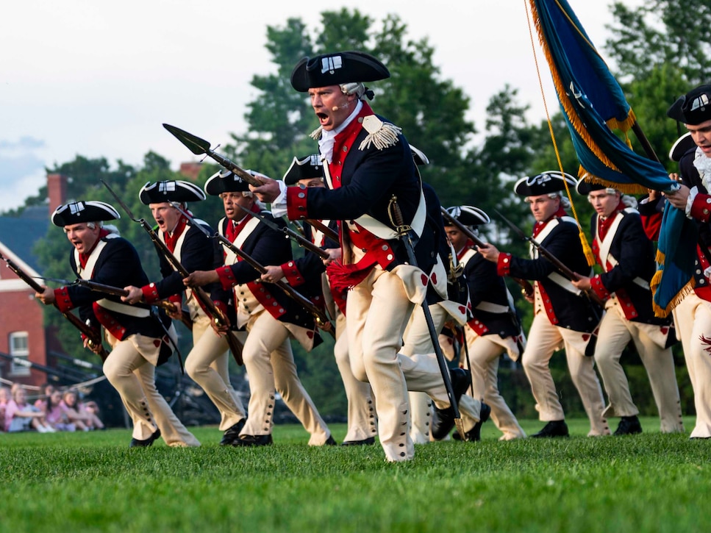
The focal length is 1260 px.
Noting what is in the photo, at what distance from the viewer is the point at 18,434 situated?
69.2ft

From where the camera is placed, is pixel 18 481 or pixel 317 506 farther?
pixel 18 481

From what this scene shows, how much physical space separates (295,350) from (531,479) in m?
41.7

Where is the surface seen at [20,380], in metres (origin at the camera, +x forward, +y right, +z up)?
(53.42, -14.11, -4.80)

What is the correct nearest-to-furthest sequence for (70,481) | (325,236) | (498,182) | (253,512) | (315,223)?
1. (253,512)
2. (70,481)
3. (315,223)
4. (325,236)
5. (498,182)

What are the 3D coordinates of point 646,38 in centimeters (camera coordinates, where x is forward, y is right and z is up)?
(4828, 1114, 872)

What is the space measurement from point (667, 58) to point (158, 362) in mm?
39118

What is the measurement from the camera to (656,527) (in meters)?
4.21

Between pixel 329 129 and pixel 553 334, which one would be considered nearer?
pixel 329 129

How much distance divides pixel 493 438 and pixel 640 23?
39.1 meters

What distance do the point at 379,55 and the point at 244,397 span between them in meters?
20.6

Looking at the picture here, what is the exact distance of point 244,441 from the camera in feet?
36.4

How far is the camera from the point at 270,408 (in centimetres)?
1117

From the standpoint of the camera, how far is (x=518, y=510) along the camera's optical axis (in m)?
4.60

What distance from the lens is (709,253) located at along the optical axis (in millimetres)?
8418

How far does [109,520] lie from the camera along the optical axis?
15.2 ft

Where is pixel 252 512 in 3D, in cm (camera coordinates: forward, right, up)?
(468, -38, -91)

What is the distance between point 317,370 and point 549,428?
35.9 metres

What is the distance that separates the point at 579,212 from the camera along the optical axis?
1336 inches

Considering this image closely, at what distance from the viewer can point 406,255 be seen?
7.33 m

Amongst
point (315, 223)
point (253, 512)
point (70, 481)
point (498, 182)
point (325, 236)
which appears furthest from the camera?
point (498, 182)

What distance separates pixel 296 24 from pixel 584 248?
63.7 metres

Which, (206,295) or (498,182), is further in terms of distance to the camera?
(498,182)
